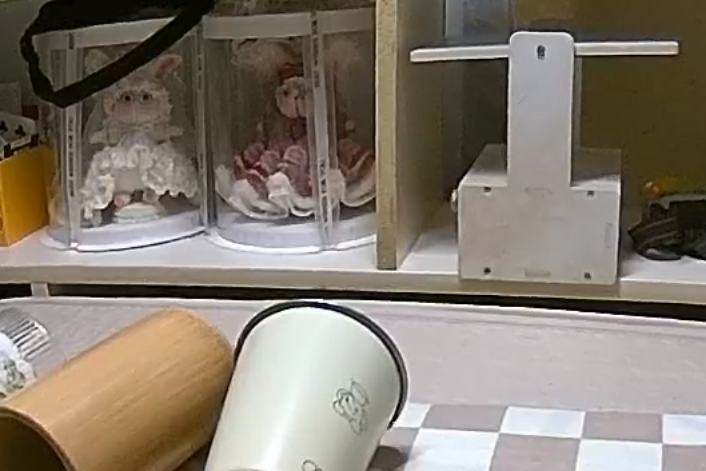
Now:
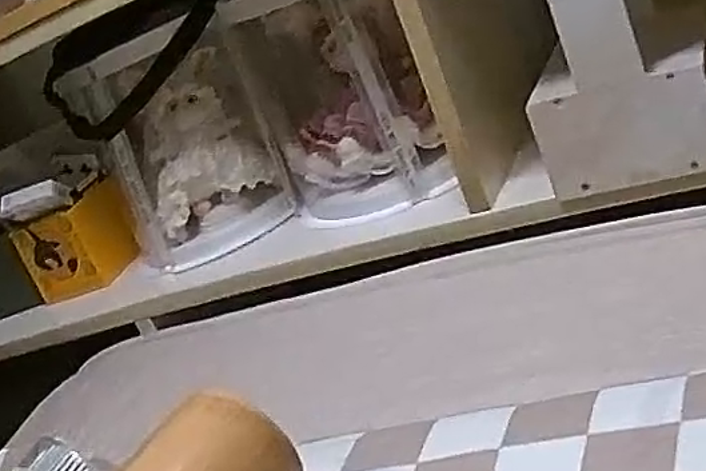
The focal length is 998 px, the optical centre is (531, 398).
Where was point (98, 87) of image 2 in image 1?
[71, 55]
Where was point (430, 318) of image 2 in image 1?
hidden
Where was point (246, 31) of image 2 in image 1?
[220, 49]
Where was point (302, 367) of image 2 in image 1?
hidden
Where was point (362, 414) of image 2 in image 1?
hidden
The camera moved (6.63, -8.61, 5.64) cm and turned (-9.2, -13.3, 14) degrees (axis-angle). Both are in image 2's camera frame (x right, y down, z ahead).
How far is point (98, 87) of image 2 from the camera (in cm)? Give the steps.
Same point in image 1: (71, 55)
Lens distortion: too large to triangulate
Estimated depth: about 78.9 cm
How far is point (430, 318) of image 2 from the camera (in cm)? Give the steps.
Same point in image 1: hidden, so can't triangulate
Estimated depth: about 66.8 cm
